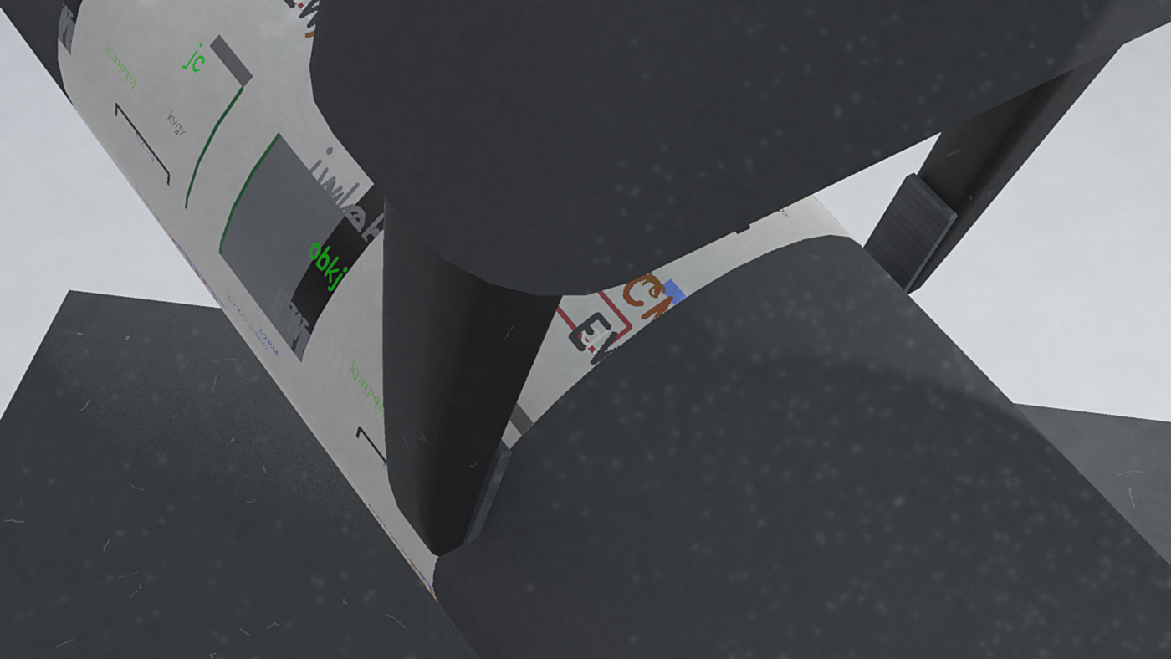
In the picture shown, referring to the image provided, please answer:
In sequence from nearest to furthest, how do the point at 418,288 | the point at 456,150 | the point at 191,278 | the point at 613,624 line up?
the point at 456,150 < the point at 418,288 < the point at 613,624 < the point at 191,278

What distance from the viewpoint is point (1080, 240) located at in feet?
5.678

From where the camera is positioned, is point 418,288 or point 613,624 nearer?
point 418,288

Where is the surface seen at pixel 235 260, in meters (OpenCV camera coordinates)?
(-0.055, -0.011, 0.241)

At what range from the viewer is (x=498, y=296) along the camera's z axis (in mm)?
153

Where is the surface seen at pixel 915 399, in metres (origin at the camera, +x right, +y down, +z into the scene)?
(0.045, 0.009, 0.207)

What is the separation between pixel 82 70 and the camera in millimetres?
261

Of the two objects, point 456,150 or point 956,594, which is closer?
point 456,150

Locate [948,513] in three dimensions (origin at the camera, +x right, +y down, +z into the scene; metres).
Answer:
(0.047, 0.024, 0.197)

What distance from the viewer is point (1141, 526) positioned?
0.547m

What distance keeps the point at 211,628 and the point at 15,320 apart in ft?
4.134

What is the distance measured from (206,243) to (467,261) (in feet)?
0.418

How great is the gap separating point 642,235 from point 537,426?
82 mm

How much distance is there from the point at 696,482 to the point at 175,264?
5.272 feet

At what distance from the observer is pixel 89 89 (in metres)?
0.261

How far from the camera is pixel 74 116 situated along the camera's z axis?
1.901 m

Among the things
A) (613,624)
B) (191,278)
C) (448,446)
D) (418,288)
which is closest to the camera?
(418,288)

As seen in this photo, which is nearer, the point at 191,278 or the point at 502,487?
the point at 502,487

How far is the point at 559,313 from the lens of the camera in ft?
0.689

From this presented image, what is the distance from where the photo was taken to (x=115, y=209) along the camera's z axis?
70.52 inches

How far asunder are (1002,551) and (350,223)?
10.2 cm

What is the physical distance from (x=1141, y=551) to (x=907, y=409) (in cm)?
3.8

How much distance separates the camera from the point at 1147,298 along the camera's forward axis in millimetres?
1672
